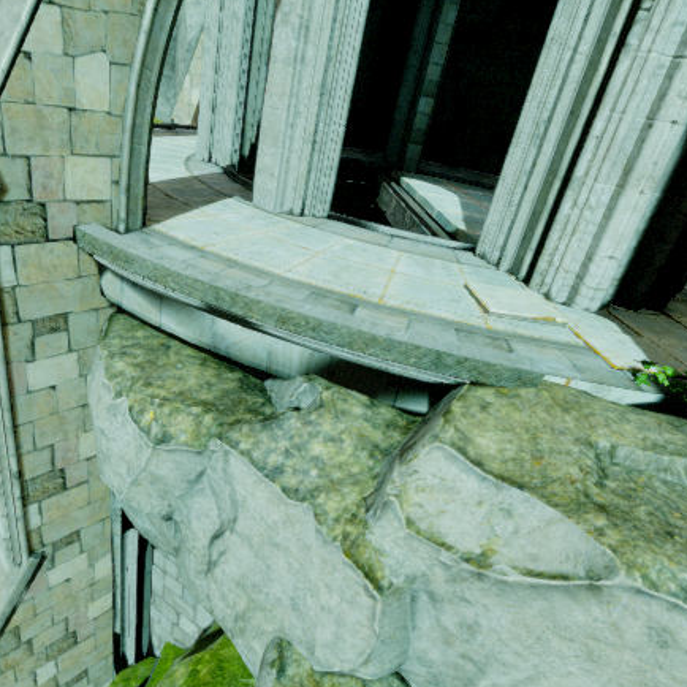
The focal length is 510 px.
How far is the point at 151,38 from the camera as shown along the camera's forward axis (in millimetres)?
4653

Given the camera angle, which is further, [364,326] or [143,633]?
[143,633]

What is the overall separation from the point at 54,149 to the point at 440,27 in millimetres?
11919

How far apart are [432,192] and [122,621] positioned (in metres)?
10.7

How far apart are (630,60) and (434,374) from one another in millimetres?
3639

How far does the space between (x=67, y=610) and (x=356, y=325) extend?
21.7 ft

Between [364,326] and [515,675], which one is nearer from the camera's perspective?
[515,675]

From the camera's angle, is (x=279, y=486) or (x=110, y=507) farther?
(x=110, y=507)

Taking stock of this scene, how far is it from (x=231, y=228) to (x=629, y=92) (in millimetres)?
4277

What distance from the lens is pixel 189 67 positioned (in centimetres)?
1431

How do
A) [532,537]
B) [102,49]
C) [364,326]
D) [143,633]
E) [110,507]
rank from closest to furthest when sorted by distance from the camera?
1. [532,537]
2. [364,326]
3. [102,49]
4. [110,507]
5. [143,633]

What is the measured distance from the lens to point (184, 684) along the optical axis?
5.59 metres

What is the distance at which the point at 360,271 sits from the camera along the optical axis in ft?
18.3

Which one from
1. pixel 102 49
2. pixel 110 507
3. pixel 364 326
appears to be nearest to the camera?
pixel 364 326

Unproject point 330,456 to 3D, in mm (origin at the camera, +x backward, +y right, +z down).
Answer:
(-3836, -115, 858)

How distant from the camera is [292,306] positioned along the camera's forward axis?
4.09m

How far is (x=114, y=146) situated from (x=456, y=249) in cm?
457

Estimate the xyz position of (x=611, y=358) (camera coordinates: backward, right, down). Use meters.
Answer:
(-4.64, 2.28, 0.13)

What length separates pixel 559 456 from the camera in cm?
329

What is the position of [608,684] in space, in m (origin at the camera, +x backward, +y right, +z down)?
(-2.73, 1.34, 1.74)

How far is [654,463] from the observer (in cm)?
340

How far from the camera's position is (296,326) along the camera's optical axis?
4.07 meters

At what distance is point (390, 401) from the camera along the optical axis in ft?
14.6
